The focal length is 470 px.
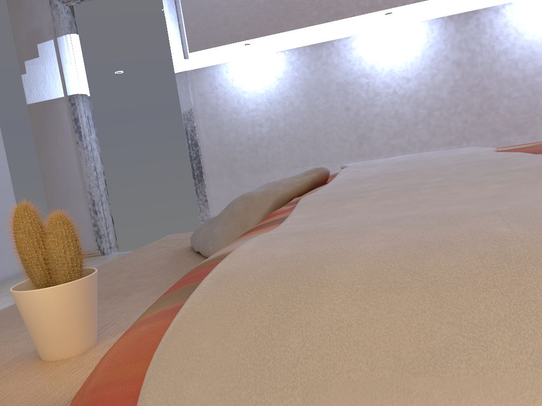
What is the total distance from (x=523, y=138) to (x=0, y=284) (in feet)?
12.0

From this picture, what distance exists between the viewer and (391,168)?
1.30 m

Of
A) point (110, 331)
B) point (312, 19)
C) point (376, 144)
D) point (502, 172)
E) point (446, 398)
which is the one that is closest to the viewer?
point (446, 398)

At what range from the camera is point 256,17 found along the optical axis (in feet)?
10.1

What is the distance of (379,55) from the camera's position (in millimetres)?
3139

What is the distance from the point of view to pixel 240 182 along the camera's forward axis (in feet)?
11.4

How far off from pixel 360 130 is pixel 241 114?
2.82 feet

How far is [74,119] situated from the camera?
3731mm

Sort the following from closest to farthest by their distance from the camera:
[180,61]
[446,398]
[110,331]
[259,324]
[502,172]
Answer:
[446,398], [259,324], [502,172], [110,331], [180,61]

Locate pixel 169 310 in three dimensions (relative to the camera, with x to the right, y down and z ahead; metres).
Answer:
(-0.09, 0.10, 0.42)

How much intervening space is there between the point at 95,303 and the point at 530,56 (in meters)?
3.05

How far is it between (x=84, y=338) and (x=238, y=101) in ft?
9.08

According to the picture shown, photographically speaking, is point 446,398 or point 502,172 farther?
point 502,172

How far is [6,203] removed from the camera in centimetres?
348

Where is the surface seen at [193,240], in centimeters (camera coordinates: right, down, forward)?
(-27, 13, 165)

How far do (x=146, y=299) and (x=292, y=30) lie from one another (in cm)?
239

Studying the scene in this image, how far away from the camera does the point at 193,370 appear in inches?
12.9

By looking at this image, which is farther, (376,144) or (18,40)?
(18,40)

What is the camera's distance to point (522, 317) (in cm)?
29

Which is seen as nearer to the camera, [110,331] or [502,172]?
[502,172]

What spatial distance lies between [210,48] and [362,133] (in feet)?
3.88

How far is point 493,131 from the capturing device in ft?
9.96

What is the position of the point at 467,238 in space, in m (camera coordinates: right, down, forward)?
(0.16, 0.03, 0.38)
